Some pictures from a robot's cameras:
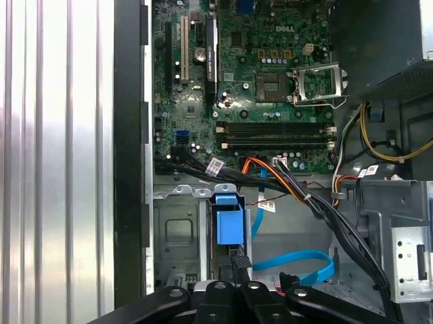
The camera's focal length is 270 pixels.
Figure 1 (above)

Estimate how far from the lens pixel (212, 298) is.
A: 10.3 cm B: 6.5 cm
A: 10.3 cm
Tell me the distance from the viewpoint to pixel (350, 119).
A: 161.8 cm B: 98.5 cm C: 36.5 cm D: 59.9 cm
C: 36.5 cm
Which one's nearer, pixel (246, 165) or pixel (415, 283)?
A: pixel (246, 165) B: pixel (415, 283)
B: pixel (415, 283)
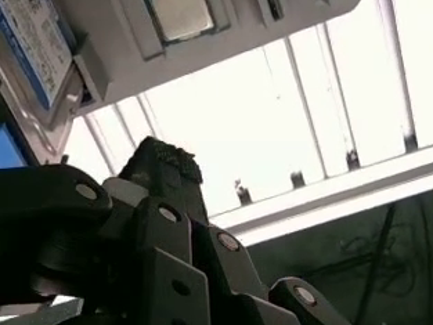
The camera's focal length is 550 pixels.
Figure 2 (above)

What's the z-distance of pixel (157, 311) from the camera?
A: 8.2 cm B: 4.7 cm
A: 8.2 cm
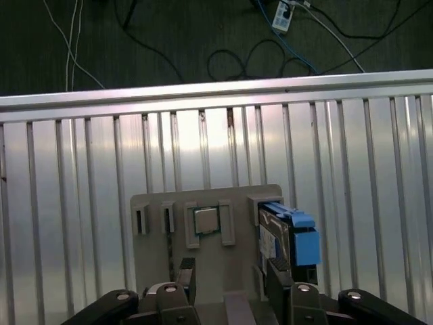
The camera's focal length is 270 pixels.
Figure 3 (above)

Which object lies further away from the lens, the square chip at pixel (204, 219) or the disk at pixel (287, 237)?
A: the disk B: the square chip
B: the square chip
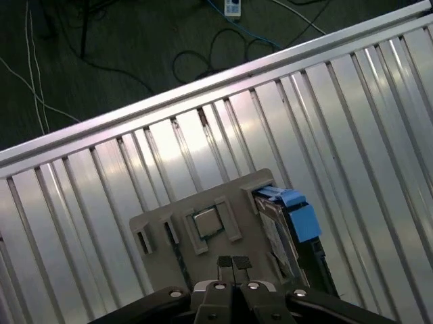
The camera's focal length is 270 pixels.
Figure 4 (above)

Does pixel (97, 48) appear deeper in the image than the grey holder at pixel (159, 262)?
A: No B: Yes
B: Yes
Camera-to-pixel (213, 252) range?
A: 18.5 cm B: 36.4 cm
B: 36.4 cm
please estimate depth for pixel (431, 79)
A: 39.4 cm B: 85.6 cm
A: 39.4 cm
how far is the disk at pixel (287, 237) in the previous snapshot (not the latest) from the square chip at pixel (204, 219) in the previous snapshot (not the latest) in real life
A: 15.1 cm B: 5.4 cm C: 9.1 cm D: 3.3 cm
A: 15.1 cm
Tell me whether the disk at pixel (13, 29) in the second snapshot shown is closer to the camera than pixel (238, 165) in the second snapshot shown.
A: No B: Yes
B: Yes
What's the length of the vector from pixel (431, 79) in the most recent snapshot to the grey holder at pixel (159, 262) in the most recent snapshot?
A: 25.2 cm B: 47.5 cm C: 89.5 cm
B: 47.5 cm
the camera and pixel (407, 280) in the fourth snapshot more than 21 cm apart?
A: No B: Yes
B: Yes
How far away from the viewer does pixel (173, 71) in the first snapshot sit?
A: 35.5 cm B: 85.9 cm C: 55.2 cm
A: 35.5 cm
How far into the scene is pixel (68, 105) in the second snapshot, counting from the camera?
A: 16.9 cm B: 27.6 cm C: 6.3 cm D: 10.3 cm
B: 27.6 cm
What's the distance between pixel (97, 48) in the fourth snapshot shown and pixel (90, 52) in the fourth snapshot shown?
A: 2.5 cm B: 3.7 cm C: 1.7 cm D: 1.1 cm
B: 3.7 cm
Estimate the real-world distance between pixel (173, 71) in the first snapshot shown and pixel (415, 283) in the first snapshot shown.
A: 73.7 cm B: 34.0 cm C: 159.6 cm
B: 34.0 cm
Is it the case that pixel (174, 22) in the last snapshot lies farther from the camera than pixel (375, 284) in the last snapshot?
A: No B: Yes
B: Yes
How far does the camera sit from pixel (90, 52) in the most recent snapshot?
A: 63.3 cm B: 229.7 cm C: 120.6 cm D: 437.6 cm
C: 120.6 cm
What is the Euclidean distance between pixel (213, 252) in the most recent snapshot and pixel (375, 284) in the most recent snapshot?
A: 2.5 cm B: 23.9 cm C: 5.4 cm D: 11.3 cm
B: 23.9 cm
